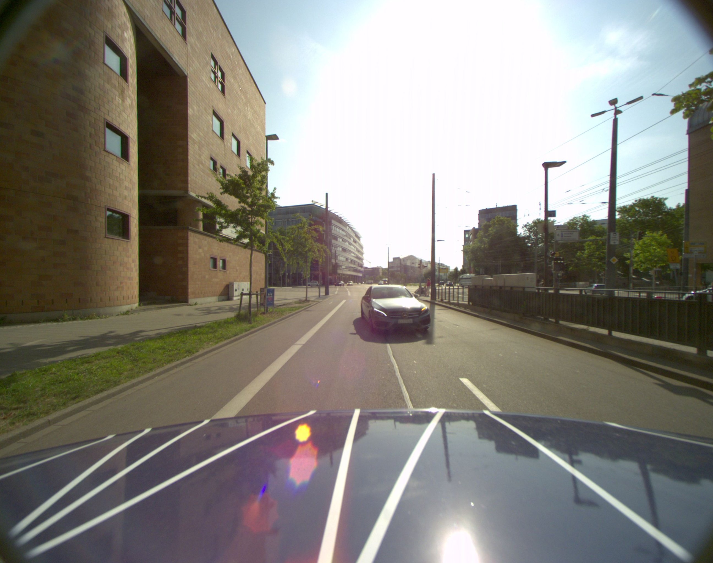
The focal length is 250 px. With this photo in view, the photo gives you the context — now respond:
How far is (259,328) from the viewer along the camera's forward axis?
29.2 feet

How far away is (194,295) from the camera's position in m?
14.9

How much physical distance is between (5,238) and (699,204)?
180 feet

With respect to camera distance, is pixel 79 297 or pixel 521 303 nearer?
pixel 521 303

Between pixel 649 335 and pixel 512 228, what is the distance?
77724 mm

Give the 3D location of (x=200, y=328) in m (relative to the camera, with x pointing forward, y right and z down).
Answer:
(8.75, -5.52, 1.53)

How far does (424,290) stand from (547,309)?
1808 centimetres

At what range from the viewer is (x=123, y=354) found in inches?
215

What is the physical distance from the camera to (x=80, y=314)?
8.87 metres

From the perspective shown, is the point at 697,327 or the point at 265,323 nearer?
the point at 697,327

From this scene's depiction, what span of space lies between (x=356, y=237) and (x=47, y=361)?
1016 inches

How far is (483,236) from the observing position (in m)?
76.9

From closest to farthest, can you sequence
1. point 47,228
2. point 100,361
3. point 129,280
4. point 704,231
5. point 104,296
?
point 100,361 → point 47,228 → point 104,296 → point 129,280 → point 704,231

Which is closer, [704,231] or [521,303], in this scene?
[521,303]

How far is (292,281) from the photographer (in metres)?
77.7

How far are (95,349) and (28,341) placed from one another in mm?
2332

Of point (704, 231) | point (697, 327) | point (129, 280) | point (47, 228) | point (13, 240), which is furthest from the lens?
point (704, 231)

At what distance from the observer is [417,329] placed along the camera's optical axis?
8648mm

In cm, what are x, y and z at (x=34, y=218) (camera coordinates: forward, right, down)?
(796, -1028, -207)

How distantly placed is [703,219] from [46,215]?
176ft

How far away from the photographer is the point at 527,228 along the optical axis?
74406mm

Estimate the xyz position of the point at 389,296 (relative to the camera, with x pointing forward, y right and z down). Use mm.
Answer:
(10244, 1273, 500)

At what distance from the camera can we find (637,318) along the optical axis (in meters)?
4.72
